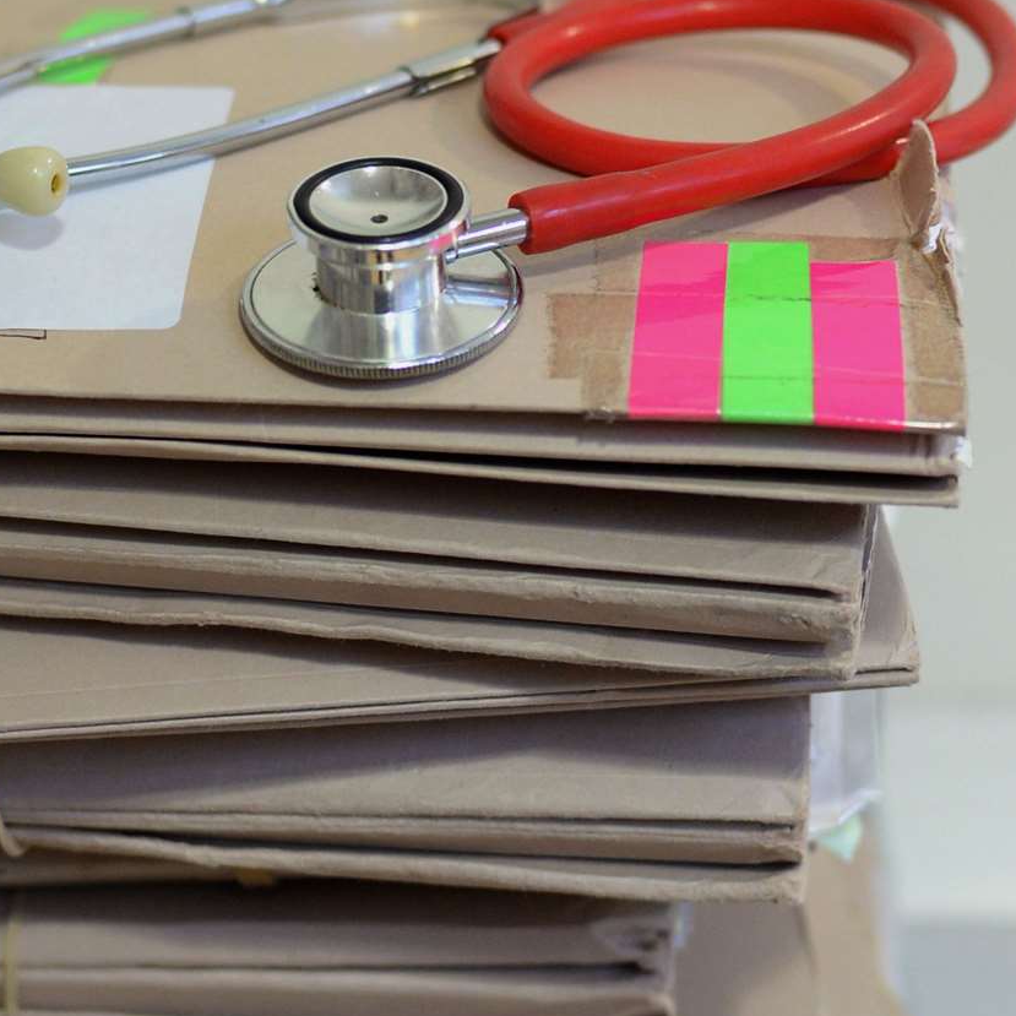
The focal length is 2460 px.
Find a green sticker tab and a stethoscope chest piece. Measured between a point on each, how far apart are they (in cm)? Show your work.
Green sticker tab: at (767, 333), depth ≈ 39.9 cm
Stethoscope chest piece: at (379, 277), depth ≈ 39.9 cm
Offset across the image ≈ 6.3 cm
Depth offset = 39.9 - 39.9 = 0.0 cm
Straight-line distance = sqrt(offset across the image^2 + depth offset^2) = sqrt(6.3^2 + 0.0^2) = 6.3 cm
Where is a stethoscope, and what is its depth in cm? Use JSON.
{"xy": [414, 210], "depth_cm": 40.6}
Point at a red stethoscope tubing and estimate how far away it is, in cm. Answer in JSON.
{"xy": [776, 5], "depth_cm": 49.4}
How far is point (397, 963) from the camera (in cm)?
46.5
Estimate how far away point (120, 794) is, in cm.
43.5
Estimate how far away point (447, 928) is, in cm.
46.6
